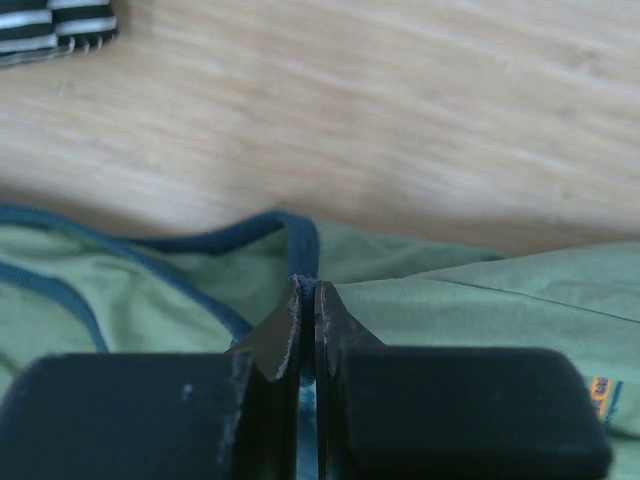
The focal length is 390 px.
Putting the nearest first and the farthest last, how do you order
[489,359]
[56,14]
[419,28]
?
[489,359] < [56,14] < [419,28]

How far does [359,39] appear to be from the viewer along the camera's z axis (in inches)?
7.72

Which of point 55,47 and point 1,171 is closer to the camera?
point 55,47

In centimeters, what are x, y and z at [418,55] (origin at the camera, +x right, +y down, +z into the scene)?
(4.9, -9.5, 19.8)

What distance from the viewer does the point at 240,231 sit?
21.5 centimetres

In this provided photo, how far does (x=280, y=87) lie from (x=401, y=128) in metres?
0.066

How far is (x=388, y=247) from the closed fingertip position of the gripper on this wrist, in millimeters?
79

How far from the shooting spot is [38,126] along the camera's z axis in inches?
8.05

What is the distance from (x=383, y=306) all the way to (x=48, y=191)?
0.191 metres

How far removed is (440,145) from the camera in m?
0.208

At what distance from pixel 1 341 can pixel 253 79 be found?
0.211 meters

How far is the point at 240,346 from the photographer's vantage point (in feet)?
0.282

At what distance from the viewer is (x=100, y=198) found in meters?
0.213

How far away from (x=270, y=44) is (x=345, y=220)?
98 mm

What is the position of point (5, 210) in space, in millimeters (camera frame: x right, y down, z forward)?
(-169, -17, 208)

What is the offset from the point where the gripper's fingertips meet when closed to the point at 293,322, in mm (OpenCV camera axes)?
(-4, 2, -49)

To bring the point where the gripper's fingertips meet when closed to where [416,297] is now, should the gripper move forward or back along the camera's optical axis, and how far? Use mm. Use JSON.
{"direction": "forward", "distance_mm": 52}

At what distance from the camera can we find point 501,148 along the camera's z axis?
0.683 ft

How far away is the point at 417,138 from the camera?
207mm

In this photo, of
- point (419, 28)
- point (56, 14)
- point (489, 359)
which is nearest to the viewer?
point (489, 359)

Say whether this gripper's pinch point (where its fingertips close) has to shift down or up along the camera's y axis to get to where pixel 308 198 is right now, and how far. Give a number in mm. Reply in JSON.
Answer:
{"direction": "up", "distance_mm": 42}

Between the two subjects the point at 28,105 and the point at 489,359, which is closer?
the point at 489,359

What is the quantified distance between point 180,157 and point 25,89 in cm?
8.5

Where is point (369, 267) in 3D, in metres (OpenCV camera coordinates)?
(0.026, 0.014, 0.213)

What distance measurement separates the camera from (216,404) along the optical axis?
3.1cm

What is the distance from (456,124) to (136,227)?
0.597ft

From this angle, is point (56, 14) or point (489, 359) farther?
point (56, 14)
